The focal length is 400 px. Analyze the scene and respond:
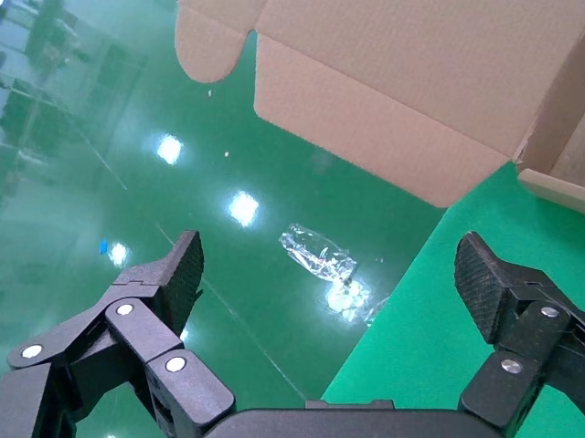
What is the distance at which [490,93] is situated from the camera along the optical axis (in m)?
0.213

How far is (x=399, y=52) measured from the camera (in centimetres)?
21.6

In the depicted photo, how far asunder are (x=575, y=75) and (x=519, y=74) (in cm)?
3.6

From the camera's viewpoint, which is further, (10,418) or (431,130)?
(431,130)

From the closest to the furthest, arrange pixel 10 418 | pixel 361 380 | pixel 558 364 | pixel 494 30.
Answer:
pixel 10 418, pixel 558 364, pixel 494 30, pixel 361 380

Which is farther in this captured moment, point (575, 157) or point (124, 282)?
point (575, 157)

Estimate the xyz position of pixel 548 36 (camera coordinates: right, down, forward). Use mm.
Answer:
(136, -97, 205)

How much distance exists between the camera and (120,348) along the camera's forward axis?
0.334 ft

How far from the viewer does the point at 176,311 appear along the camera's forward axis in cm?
12.9

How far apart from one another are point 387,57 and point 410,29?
1.9 cm

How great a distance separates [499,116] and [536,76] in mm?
27

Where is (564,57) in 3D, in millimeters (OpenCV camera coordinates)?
(145, -86, 206)

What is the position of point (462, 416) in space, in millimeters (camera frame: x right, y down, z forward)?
(30, 35, 69)

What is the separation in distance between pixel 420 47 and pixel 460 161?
0.066 m

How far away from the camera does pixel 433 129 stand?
8.68 inches

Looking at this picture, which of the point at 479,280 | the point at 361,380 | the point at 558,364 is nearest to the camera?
the point at 558,364

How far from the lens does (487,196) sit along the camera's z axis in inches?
10.98

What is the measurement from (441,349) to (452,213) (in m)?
0.100

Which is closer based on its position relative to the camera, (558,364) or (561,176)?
(558,364)

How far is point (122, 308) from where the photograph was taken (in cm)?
10.6

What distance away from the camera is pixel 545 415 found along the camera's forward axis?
24.5 centimetres

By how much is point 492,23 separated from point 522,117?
5.3 centimetres

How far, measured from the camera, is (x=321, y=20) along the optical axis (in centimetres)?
21.9
